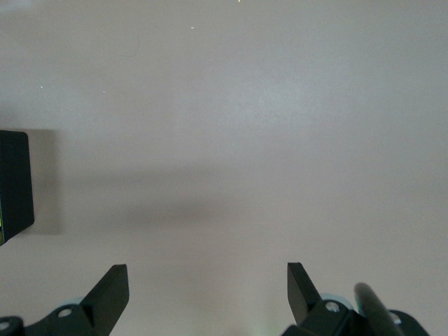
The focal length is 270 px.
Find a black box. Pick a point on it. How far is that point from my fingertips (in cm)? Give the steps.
Where the fingertips would meet: at (207, 267), depth: about 16.4 cm
Black box: at (16, 192), depth: about 57.8 cm
Ahead = object depth - fingertip depth = 57.8 - 16.4 = 41.4 cm
Right of the fingertips: about -44.0 cm
Down from the fingertips: about -1.0 cm
Distance = sqrt(ahead^2 + right^2 + down^2) = sqrt(41.4^2 + (-44.0)^2 + (-1.0)^2) = 60.4 cm
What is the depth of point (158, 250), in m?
0.662
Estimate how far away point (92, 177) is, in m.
0.638
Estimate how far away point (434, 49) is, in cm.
58.4
